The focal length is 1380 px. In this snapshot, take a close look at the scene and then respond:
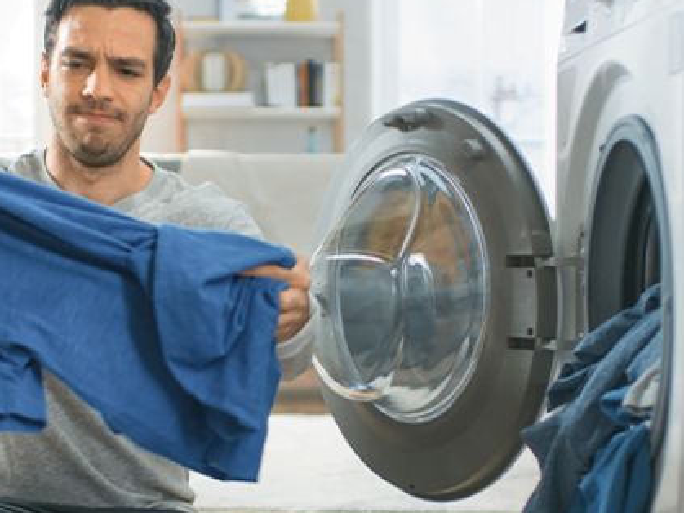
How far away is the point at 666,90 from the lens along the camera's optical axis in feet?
3.50

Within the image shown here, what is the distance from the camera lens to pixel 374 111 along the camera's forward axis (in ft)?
19.2

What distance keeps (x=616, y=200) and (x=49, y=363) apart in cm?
56

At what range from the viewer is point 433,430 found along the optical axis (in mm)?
1561

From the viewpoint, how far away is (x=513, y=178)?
4.84ft

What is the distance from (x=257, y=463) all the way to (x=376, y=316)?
445mm

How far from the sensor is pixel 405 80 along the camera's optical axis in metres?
5.73

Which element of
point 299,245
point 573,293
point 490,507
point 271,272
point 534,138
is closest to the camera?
point 271,272

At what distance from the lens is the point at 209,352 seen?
1.16 meters

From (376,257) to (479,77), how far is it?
155 inches

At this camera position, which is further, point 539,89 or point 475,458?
point 539,89

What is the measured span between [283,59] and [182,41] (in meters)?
0.44

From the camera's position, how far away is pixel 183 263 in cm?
117

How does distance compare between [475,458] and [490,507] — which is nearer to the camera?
[475,458]

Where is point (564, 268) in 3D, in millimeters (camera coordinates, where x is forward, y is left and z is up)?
(1448, -232, -13)

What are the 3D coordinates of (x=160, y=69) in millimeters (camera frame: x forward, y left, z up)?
(1696, 223, 230)

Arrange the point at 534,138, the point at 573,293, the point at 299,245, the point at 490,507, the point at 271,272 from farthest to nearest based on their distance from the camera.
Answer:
the point at 534,138, the point at 299,245, the point at 490,507, the point at 573,293, the point at 271,272

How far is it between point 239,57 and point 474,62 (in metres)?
1.00

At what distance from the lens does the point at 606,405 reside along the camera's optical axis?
3.87 feet

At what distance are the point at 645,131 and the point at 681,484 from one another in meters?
0.30

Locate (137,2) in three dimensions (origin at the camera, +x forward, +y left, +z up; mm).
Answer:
(1653, 244, 304)

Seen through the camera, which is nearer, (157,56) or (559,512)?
(559,512)

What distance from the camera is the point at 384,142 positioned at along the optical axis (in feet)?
5.49
